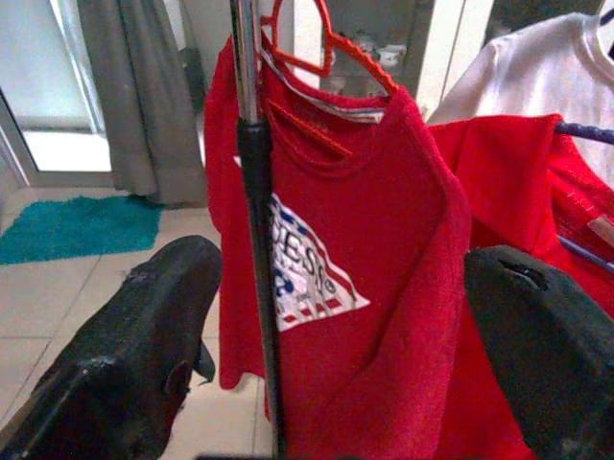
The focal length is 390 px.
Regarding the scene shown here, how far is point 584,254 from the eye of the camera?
0.269 m

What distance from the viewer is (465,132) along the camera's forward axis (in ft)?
0.942

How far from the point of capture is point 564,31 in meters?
0.363

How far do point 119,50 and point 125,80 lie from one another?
8.4cm

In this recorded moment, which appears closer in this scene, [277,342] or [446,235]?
[446,235]

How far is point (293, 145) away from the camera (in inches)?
12.79

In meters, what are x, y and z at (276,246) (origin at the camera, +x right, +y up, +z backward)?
(-0.036, -0.016, -0.413)

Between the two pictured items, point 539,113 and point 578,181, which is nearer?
point 578,181

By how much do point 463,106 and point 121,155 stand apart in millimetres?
1141

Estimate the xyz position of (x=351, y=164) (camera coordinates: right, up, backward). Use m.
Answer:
(0.030, 0.050, -0.288)

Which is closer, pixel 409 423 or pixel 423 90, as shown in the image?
pixel 409 423

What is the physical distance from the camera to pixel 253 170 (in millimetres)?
342

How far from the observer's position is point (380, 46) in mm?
1012

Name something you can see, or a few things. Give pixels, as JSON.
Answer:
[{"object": "red hanger", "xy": [326, 48]}]

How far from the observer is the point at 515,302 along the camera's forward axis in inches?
3.08

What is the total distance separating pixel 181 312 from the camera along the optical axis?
7.6cm

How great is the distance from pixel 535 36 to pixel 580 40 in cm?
3.8

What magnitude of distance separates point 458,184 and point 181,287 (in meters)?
0.197
